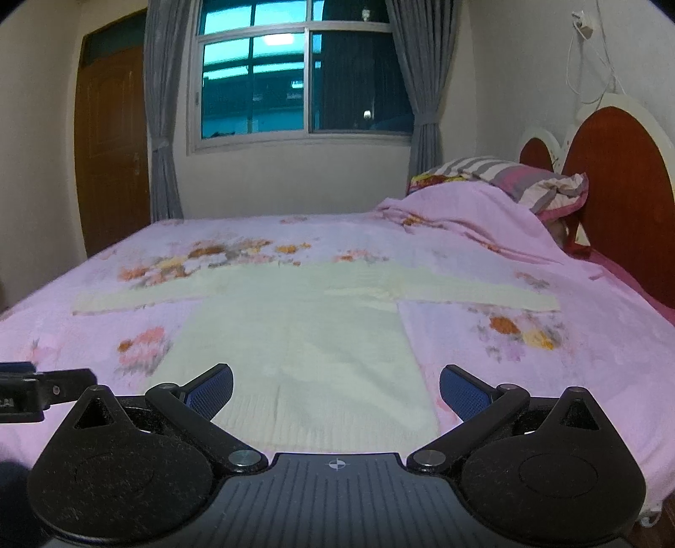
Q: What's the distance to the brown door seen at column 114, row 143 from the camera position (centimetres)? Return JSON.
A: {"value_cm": 174.1}
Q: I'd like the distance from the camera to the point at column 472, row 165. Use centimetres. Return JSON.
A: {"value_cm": 108.7}
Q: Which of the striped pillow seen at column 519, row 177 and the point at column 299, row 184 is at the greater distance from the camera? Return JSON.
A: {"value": "point at column 299, row 184"}
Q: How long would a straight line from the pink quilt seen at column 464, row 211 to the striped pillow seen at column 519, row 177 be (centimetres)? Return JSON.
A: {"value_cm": 25.4}
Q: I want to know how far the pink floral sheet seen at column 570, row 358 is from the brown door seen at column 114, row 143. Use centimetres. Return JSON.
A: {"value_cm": 277.7}
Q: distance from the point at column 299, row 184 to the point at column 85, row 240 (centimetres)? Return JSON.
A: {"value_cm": 193.5}
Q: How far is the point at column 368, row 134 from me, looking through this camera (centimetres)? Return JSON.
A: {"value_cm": 191.6}
